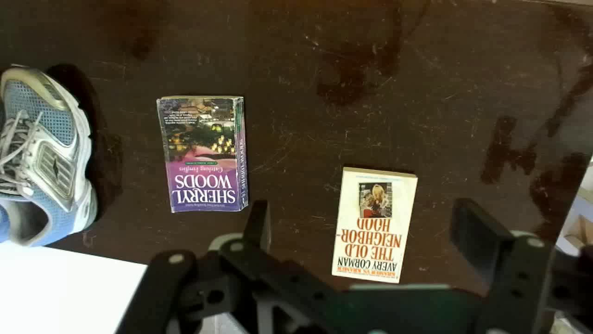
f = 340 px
range to the dark book at x=201, y=153: 49.2 centimetres
the spot at x=141, y=53 z distance from camera: 49.3 centimetres
which nearer the spot at x=299, y=17 vs the spot at x=190, y=228: the spot at x=299, y=17
